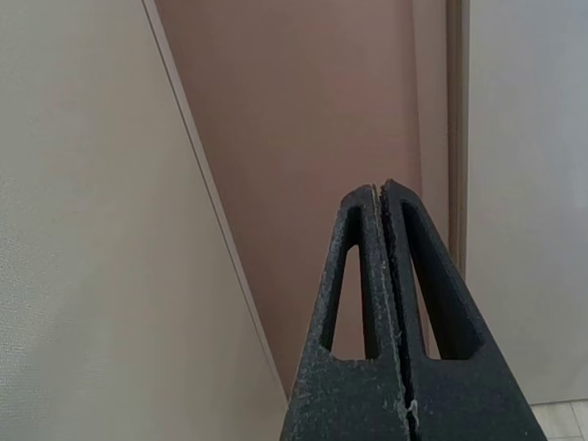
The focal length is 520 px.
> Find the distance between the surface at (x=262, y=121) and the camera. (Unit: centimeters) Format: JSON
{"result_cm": 62.1}
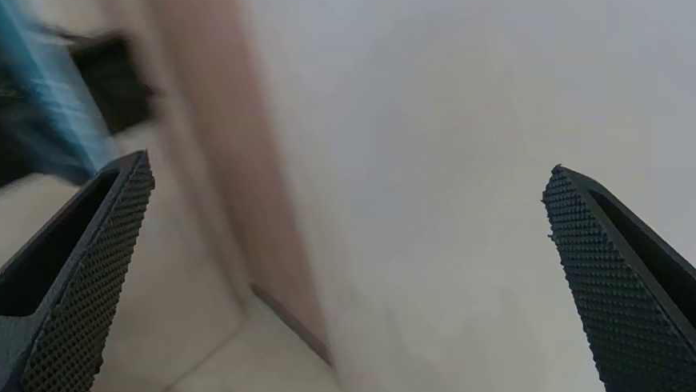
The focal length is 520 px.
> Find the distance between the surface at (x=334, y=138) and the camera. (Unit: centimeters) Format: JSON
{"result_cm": 46.4}
